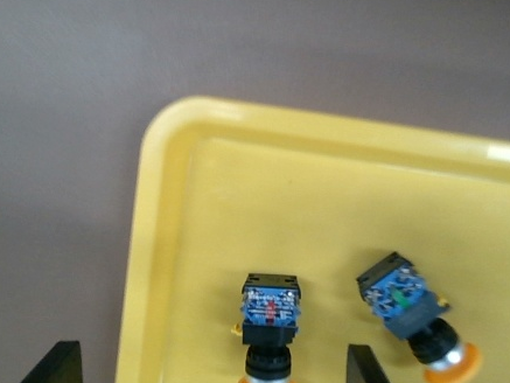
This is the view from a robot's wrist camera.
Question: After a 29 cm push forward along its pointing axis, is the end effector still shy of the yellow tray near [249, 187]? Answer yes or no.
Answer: No

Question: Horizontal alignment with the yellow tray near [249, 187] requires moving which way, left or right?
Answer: Right

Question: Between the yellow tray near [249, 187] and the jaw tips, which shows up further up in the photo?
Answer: The yellow tray near [249, 187]

